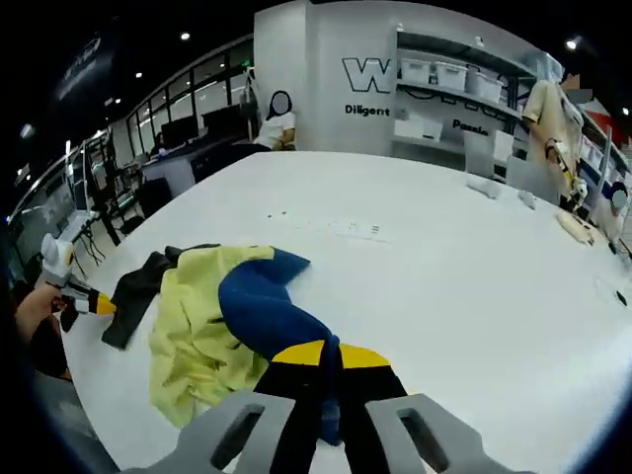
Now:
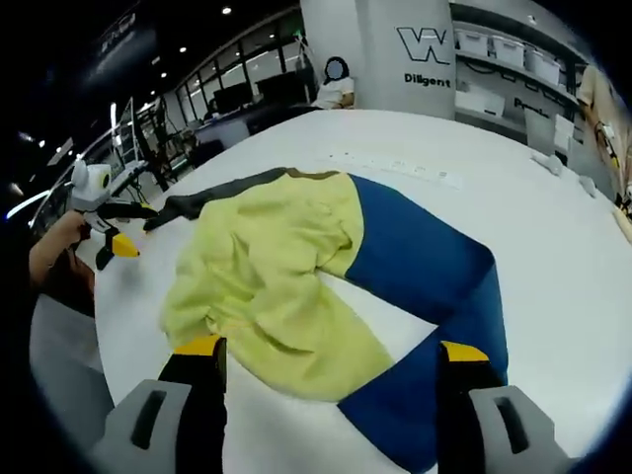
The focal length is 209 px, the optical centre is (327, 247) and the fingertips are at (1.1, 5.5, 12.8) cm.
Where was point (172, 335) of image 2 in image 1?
[170, 410]
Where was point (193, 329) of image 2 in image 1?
[182, 400]
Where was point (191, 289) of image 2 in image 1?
[170, 368]
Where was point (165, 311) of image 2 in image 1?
[153, 388]
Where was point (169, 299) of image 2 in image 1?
[154, 377]
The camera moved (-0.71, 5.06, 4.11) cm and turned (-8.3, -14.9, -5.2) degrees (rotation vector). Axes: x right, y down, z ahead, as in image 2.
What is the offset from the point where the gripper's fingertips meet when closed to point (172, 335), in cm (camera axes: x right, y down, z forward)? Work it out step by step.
Match in image 1: (170, 410)
Lens distortion: too large to triangulate
Depth by eye ~ 14.3 cm
Right of the camera ~ -14.5 cm
Down from the camera ~ 8.2 cm
From the fingertips = (right, down, depth) - fingertips = (-14.5, 8.2, 14.3) - (1.1, 5.5, 12.8) = (-15.6, 2.7, 1.5) cm
Would closing now pinch that exact spot? no
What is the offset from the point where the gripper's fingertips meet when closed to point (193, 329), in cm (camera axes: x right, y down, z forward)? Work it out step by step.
Match in image 1: (182, 400)
Lens distortion: too large to triangulate
Depth by eye ~ 15.1 cm
Right of the camera ~ -12.2 cm
Down from the camera ~ 7.4 cm
From the fingertips = (right, down, depth) - fingertips = (-12.2, 7.4, 15.1) - (1.1, 5.5, 12.8) = (-13.3, 1.9, 2.3) cm
Would closing now pinch that exact spot? no
